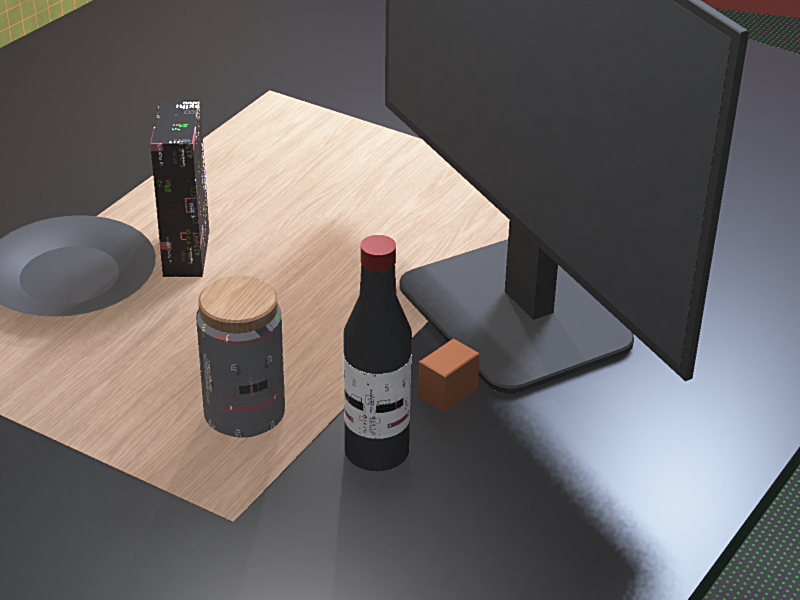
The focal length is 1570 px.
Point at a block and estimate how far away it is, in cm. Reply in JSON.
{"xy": [448, 375], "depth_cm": 147.9}
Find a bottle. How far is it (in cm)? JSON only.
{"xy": [377, 364], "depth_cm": 136.1}
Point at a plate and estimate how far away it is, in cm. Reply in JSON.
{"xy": [72, 265], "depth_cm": 167.9}
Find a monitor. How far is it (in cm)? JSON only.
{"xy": [572, 172], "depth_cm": 143.5}
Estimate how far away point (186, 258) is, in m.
1.656
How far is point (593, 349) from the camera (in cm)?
156.6
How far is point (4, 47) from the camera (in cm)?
208.1
